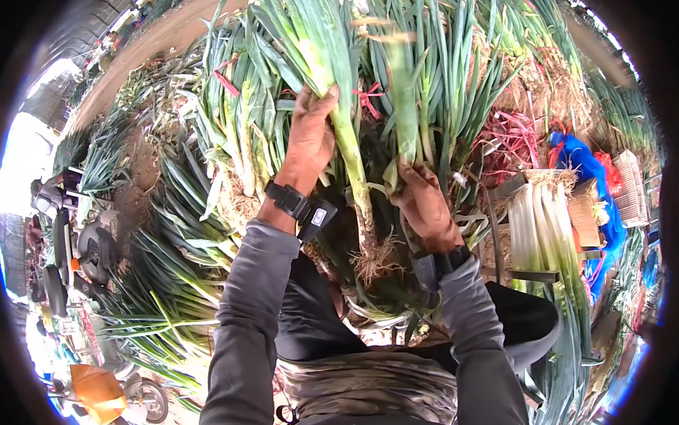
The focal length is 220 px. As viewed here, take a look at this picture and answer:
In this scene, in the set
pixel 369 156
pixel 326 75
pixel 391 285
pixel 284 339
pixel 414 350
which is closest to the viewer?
pixel 326 75

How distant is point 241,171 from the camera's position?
620 mm

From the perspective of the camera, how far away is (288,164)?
0.31m

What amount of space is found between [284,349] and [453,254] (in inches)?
13.66

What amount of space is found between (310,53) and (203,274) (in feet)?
2.94

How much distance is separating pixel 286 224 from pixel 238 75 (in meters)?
0.59

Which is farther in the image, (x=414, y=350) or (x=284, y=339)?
(x=414, y=350)

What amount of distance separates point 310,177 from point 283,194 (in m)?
0.05

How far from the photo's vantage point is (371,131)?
0.82 m

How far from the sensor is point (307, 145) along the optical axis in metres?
0.31

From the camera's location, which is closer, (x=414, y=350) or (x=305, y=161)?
(x=305, y=161)

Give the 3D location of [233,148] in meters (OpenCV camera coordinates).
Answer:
(-0.328, -0.201, 0.614)

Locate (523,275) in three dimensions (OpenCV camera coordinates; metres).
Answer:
(0.501, 0.166, 0.431)

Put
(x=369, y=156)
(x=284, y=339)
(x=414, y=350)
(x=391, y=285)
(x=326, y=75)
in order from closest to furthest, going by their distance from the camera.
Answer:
(x=326, y=75)
(x=284, y=339)
(x=414, y=350)
(x=391, y=285)
(x=369, y=156)

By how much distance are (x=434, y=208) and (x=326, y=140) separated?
7.83 inches

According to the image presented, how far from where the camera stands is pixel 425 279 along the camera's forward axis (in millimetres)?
321

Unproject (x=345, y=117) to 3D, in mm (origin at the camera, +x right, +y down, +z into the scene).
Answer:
(9, -152, 333)

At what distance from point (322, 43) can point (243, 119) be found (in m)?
0.43

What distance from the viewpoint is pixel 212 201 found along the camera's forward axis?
723 millimetres

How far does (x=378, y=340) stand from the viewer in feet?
2.30

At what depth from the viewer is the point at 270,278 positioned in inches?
11.55

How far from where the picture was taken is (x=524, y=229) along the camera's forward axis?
0.47 metres
